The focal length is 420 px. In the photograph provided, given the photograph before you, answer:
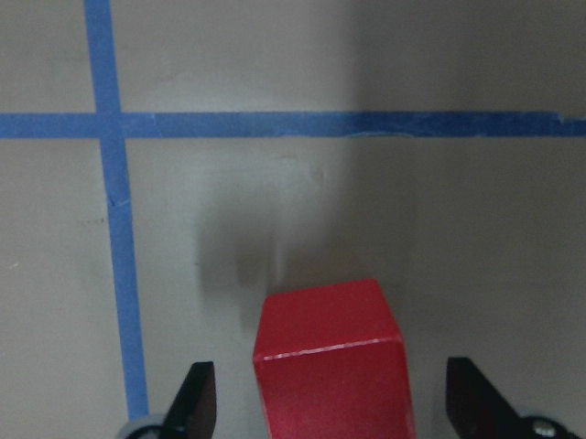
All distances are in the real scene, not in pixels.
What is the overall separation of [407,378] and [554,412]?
0.377ft

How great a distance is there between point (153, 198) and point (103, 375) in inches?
3.47

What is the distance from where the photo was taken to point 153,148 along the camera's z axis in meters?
0.17

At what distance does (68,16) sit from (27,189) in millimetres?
71

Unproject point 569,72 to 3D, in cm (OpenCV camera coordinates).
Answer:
(10.5, -5.6, 16.2)

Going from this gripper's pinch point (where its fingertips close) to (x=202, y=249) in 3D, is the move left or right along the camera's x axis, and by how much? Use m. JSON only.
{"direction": "left", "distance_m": 0.052}

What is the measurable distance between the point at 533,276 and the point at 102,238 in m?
0.18

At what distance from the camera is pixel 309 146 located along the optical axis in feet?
0.56

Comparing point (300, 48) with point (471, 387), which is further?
point (300, 48)

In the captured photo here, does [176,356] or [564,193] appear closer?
[564,193]

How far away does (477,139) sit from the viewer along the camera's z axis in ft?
0.55

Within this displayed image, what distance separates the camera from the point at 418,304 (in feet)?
0.61

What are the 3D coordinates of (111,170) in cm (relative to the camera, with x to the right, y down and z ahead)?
(-7.6, -2.0, 17.4)

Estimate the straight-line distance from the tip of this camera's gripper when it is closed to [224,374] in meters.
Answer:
0.06

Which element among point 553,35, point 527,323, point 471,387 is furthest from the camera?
point 527,323

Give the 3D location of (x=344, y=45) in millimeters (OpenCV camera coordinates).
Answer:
(18, -66, 161)

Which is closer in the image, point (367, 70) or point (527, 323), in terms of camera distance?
point (367, 70)

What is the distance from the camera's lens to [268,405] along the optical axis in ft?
0.45

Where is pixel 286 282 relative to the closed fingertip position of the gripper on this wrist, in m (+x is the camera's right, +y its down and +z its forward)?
(-0.017, -0.031, 0.024)

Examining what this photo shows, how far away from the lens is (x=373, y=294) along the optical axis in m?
0.16

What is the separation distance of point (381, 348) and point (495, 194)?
3.33 inches

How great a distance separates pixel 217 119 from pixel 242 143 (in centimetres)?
1.3

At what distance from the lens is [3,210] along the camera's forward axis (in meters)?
0.18

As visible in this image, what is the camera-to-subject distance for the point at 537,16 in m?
0.16

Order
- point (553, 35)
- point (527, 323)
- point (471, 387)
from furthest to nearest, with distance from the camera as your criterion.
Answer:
point (527, 323) > point (553, 35) > point (471, 387)

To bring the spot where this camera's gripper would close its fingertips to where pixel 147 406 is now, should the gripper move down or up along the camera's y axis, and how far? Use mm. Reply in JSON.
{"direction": "down", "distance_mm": 30}

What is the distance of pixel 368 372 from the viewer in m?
0.14
